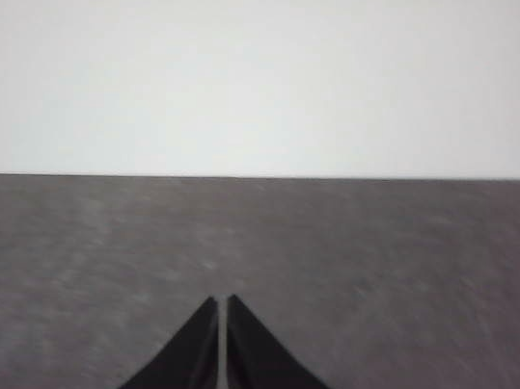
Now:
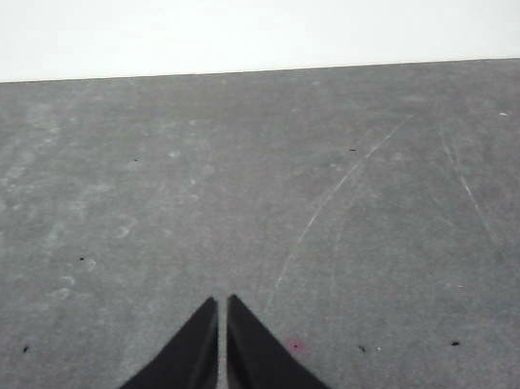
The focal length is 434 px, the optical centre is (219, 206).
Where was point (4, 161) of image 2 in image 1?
[57, 258]
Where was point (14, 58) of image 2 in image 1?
[75, 154]
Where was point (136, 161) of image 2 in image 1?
[174, 268]
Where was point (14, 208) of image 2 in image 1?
[62, 310]
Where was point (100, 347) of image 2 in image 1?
out of view
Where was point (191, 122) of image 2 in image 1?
[226, 229]
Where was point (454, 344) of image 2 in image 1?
out of view
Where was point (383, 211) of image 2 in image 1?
[403, 347]
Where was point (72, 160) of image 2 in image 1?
[117, 262]
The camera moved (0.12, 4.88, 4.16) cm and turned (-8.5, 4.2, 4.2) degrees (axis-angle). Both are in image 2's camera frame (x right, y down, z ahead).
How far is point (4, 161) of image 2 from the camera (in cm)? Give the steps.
Same point in image 1: (57, 258)
Lens distortion: small
Corrected for the turn = (57, 258) rotated by (8.5, -4.2, -4.2) degrees = (23, 207)
Shift in y = 207 - 161 = 46 px
Pixels from centre = 207 - 206 = 1 px
Depth = (focal length * move down - pixels from centre * move ahead) / shift = (434 * 4.88 - 1 * 4.16) / 46 = (2117.92 - 4.16) / 46 = 2113.76 / 46 = 46.0 cm
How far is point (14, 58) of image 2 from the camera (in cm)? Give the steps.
Same point in image 1: (75, 154)
Lens distortion: small
Corrected for the turn = (75, 154) rotated by (8.5, -4.2, -4.2) degrees = (28, 97)
Shift in y = 97 - 58 = 39 px
Pixels from centre = 97 - 206 = -109 px
Depth = (focal length * move down - pixels from centre * move ahead) / shift = (434 * 4.88 - (-109) * 4.16) / 39 = (2117.92 - (-453.44)) / 39 = 2571.36 / 39 = 65.9 cm
